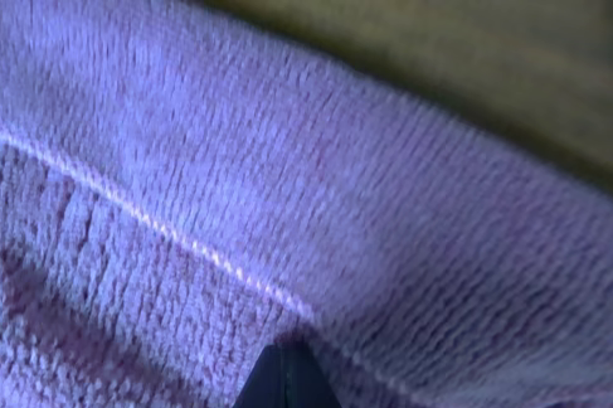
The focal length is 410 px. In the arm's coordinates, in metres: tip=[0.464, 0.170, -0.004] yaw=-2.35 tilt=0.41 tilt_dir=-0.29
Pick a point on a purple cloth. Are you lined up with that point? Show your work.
Purple cloth: pixel (174, 197)
Going straight down, the gripper lands at: (282, 370)
Error right in the image ≈ -0.026 m
Error up in the image ≈ 0.040 m
Image right, in the arm's axes = (cos(yaw), sin(yaw)) = (cos(-2.35), sin(-2.35)) = (-0.703, -0.711)
Image up, in the arm's axes = (-sin(yaw), cos(yaw)) = (0.711, -0.703)
Move = error right * image right + error up * image up = -0.026 * (-0.703, -0.711) + 0.040 * (0.711, -0.703) = (0.047, -0.010) m
Target = tip + move = (0.464, 0.170) + (0.047, -0.010) = (0.511, 0.160) m
Length of the move = sqrt(0.047^2 + (-0.010)^2) = 0.048 m
Lined up (within 0.02 m)? 0.048 >= 0.02, so no
